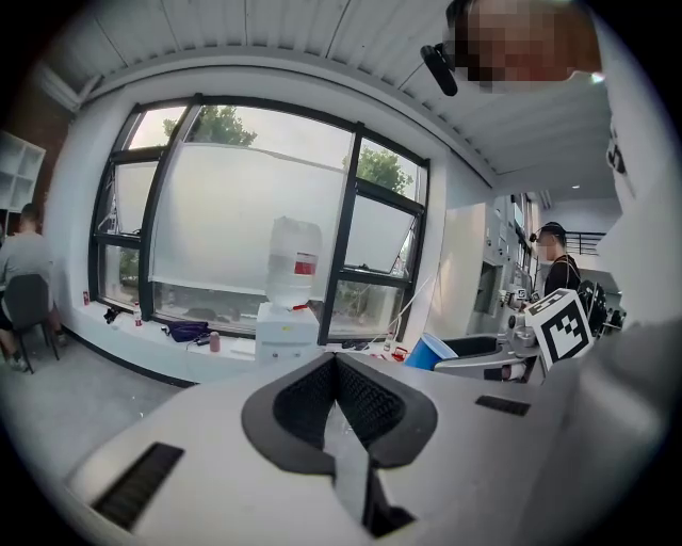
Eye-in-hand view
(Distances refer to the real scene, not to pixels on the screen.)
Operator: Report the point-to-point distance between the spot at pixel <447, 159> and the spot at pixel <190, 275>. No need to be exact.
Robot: 2.8 m
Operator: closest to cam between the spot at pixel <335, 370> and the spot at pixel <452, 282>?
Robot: the spot at pixel <335, 370>
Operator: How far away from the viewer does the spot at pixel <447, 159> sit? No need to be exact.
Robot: 1.4 m
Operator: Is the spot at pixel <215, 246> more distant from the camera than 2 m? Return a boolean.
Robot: false
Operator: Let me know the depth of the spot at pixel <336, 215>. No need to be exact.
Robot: 1.4 m
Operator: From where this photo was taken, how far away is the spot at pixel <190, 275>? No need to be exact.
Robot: 1.1 m
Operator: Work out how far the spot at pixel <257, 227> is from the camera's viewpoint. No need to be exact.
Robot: 1.2 m
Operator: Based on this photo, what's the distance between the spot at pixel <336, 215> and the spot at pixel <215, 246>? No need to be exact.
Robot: 1.1 m
